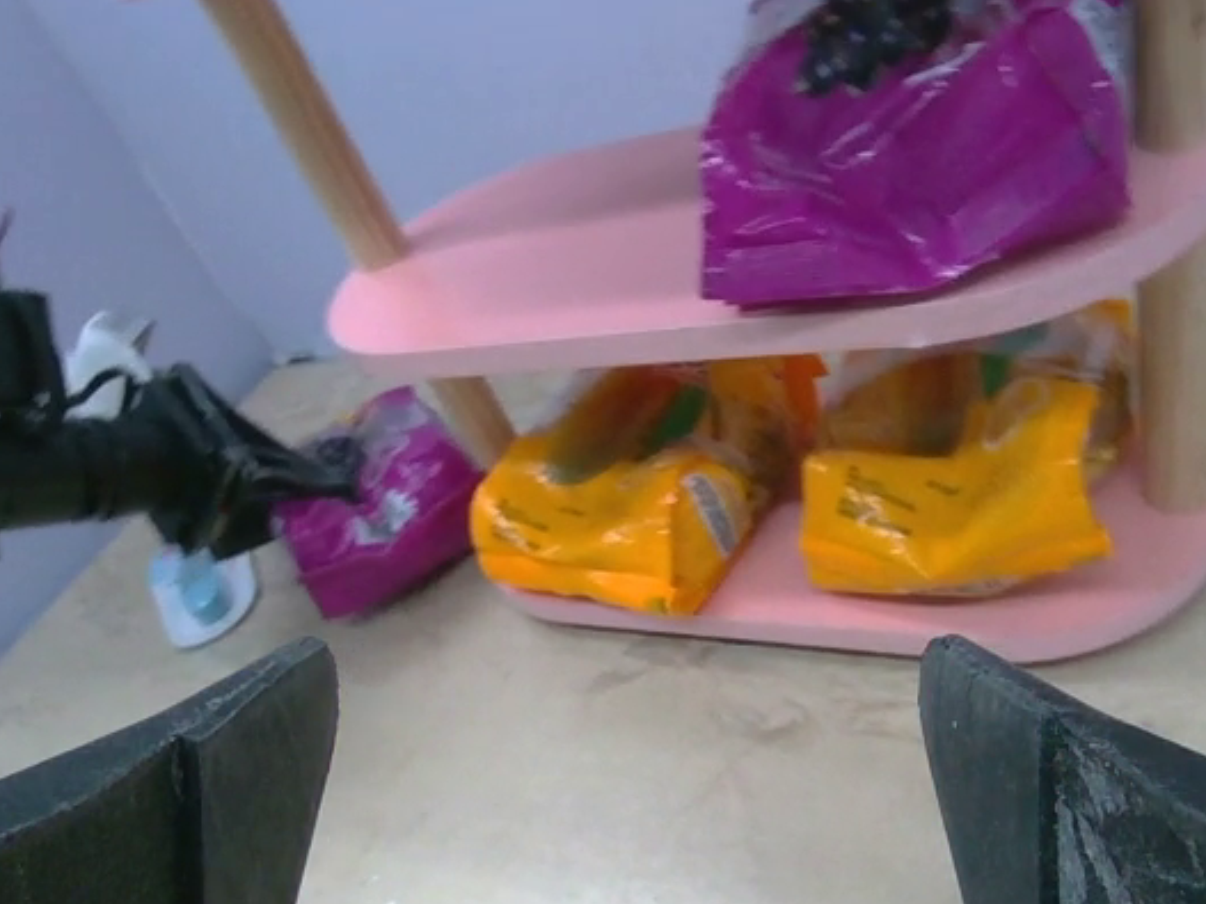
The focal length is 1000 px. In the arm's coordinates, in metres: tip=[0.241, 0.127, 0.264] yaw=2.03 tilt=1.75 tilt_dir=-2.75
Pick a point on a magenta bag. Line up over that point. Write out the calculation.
Magenta bag: at (886, 188)
Where the gripper would land: below the picture
Offset right in the picture ≈ 0.072 m
Offset up in the picture ≈ 0.199 m
Picture right, in the arm's axes = (cos(yaw), sin(yaw)) = (cos(2.03), sin(2.03)) = (-0.443, 0.896)
Picture up, in the arm's axes = (-sin(yaw), cos(yaw)) = (-0.896, -0.443)
Move = offset right × picture right + offset up × picture up = 0.072 × (-0.443, 0.896) + 0.199 × (-0.896, -0.443) = (-0.210, -0.024) m
New position = tip + move = (0.241, 0.127) + (-0.210, -0.024) = (0.031, 0.103) m
Length of the move = √((-0.210)² + (-0.024)²) = 0.211 m
Lined up before moving (within 0.02 m)? 0.211 ≥ 0.02, so no
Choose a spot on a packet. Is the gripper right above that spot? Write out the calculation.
Packet: at (623, 497)
Where the gripper would land: below the picture
Offset right in the picture ≈ -0.071 m
Offset up in the picture ≈ 0.286 m
Picture right, in the arm's axes = (cos(yaw), sin(yaw)) = (cos(2.03), sin(2.03)) = (-0.443, 0.896)
Picture up, in the arm's axes = (-sin(yaw), cos(yaw)) = (-0.896, -0.443)
Move = offset right × picture right + offset up × picture up = -0.071 × (-0.443, 0.896) + 0.286 × (-0.896, -0.443) = (-0.225, -0.190) m
New position = tip + move = (0.241, 0.127) + (-0.225, -0.190) = (0.016, -0.063) m
Length of the move = √((-0.225)² + (-0.190)²) = 0.294 m
Lined up (within 0.02 m)? 0.294 ≥ 0.02, so no
